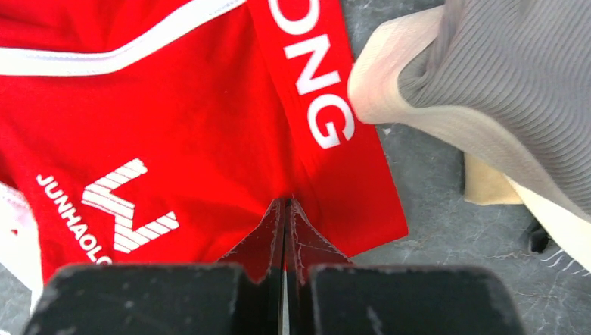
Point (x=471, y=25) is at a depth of 0.090 meters.
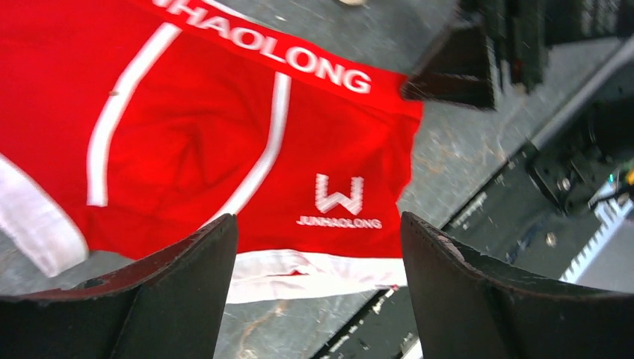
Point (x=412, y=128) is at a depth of 0.280 meters.
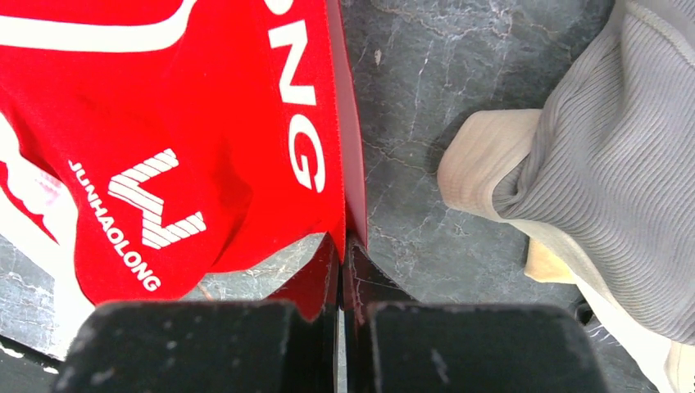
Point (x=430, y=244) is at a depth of 0.176 meters.
